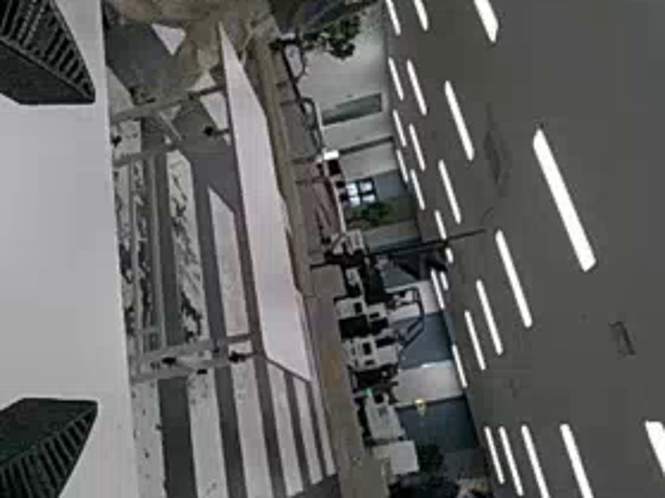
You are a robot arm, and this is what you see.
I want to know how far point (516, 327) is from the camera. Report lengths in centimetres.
721.5 centimetres
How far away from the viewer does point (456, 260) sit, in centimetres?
927.0 centimetres
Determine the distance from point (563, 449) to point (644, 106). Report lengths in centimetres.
471.4 centimetres
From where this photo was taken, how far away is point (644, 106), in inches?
120.8 inches
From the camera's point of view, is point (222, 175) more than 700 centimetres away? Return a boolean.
false
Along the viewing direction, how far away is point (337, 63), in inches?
335.7 inches
